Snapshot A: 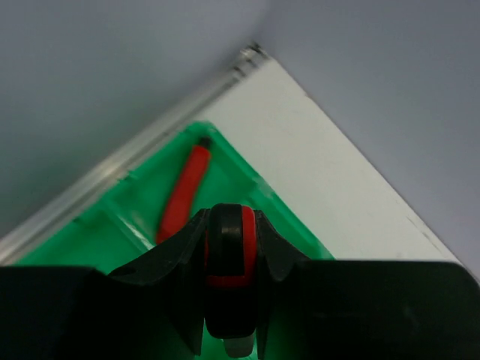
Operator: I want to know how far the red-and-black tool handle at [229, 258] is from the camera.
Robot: Somewhere near 10cm.
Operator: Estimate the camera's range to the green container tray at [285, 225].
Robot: Its depth is about 41cm.
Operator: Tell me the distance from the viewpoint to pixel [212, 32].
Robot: About 36cm.
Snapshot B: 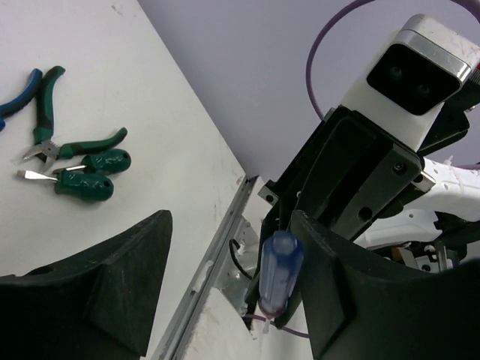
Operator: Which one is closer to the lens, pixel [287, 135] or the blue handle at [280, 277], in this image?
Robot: Should be the blue handle at [280, 277].
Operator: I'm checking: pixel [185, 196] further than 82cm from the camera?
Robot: No
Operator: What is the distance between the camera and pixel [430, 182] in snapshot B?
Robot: About 19cm.
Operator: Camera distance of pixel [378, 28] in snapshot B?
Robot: The depth is 58cm.
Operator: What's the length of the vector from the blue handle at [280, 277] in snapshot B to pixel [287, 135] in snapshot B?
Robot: I get 64cm.
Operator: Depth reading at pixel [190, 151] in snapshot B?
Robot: Pixel [190, 151] in snapshot B sits about 58cm away.
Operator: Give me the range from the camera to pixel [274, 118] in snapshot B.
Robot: 72cm or so.
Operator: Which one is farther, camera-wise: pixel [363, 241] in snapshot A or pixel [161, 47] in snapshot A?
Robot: The more distant is pixel [363, 241] in snapshot A.
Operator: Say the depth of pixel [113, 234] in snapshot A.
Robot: Its depth is about 36cm.
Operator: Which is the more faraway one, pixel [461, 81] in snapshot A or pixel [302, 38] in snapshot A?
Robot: Pixel [302, 38] in snapshot A lies farther out.
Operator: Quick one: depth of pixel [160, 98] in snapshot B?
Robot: 56cm.
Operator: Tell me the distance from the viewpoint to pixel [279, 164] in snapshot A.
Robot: Close to 46cm.
